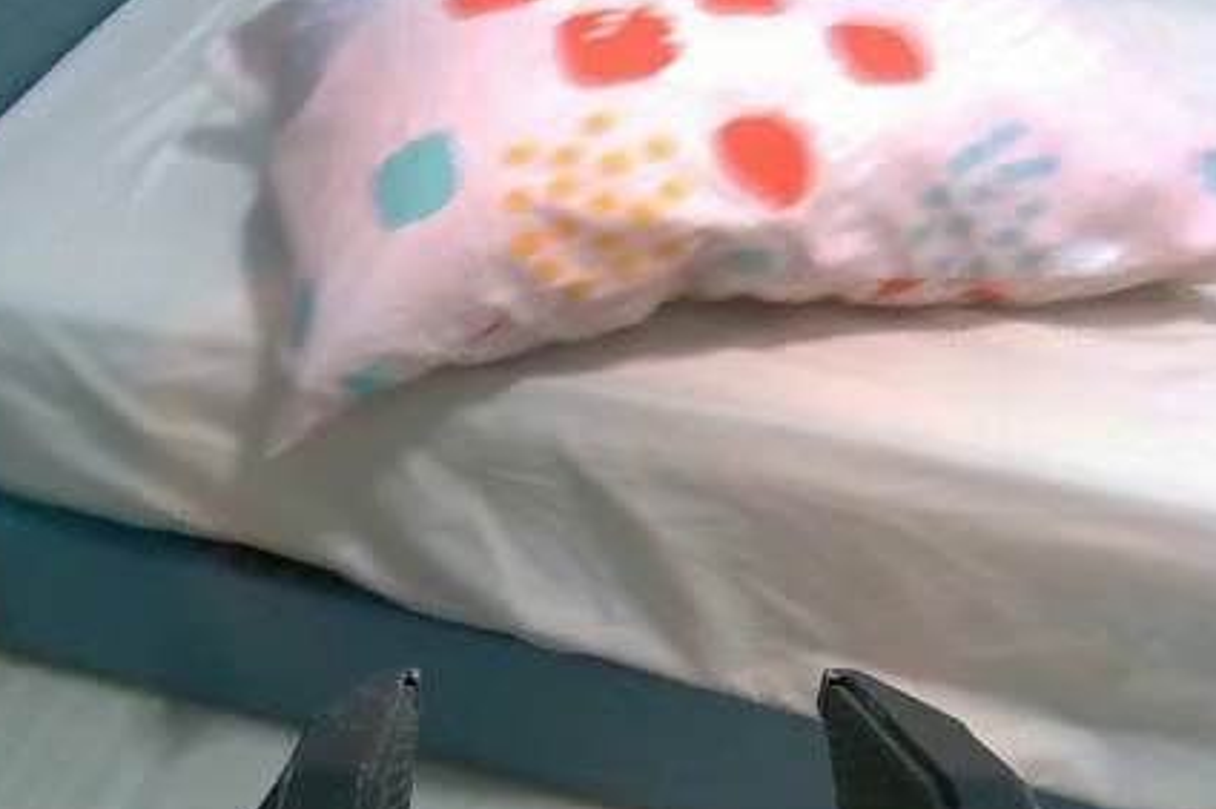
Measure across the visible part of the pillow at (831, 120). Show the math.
True size ≈ 52.7 cm
Edges: (278, 214), (1135, 69)
Size in pixels = √((1135 − 278)² + (214 − 69)²) = 869 px
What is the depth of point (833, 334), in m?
0.722
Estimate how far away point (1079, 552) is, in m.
0.653
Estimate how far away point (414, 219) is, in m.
0.603
